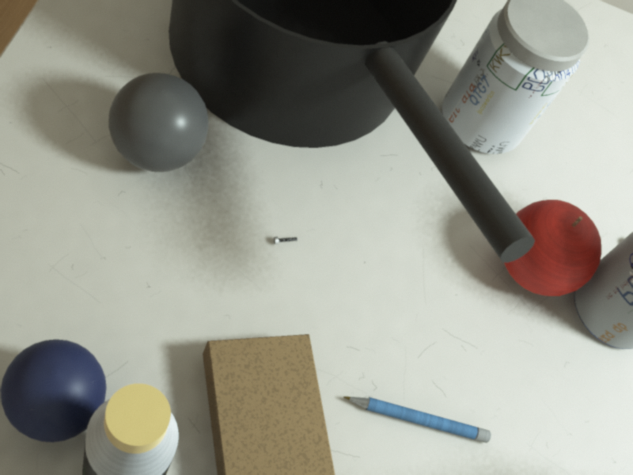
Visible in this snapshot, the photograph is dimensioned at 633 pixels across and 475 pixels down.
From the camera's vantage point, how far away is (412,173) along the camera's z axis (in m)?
0.66

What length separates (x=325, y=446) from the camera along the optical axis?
51.4 centimetres

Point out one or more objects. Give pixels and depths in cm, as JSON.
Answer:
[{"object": "ball", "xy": [52, 390], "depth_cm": 45.6}, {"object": "bottle", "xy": [131, 434], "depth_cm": 39.7}]

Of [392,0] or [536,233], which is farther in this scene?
[392,0]

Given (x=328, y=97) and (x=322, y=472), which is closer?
(x=322, y=472)

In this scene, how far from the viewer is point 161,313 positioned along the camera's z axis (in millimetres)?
553

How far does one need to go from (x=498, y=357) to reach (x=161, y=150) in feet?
0.89

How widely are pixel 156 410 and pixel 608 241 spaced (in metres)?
0.42

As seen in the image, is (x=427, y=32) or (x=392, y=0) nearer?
(x=427, y=32)

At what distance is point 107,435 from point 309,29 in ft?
1.34

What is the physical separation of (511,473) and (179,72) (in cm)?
37.2

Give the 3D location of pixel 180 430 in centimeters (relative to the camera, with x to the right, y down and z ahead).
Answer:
(-8.2, 11.6, 51.9)

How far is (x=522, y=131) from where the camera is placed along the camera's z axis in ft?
2.19

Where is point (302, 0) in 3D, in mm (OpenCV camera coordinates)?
(-12, -197, 718)

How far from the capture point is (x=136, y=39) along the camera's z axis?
65.8 cm

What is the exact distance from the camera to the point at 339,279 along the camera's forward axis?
1.966ft

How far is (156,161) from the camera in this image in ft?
1.86

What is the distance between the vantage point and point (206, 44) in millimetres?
593
